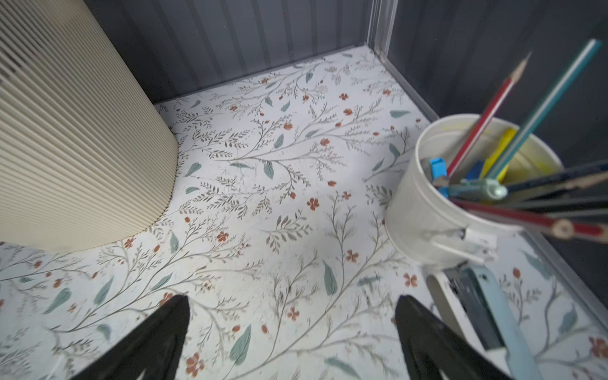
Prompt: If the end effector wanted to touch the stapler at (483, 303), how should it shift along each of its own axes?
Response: Right 17.1 centimetres; down 8.5 centimetres; forward 6.1 centimetres.

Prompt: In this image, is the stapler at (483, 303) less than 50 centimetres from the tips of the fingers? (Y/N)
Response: Y.

